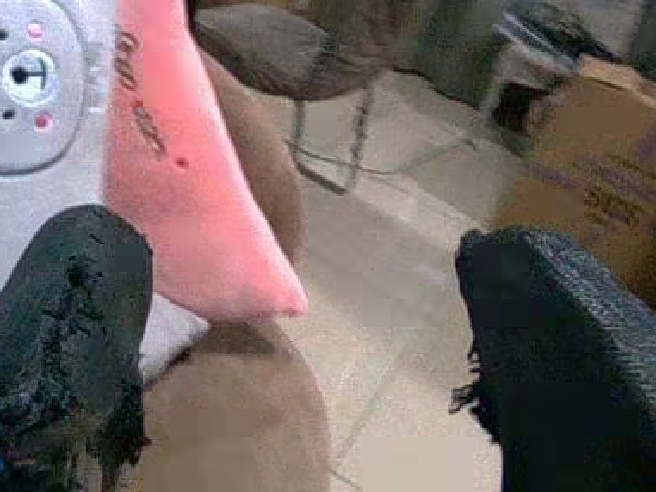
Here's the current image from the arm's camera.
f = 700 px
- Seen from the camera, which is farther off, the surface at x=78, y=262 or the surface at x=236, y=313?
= surface at x=236, y=313
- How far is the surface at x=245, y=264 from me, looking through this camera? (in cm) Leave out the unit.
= 72.1
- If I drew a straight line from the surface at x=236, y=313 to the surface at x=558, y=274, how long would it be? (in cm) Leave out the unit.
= 68.1
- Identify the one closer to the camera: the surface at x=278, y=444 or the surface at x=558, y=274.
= surface at x=558, y=274
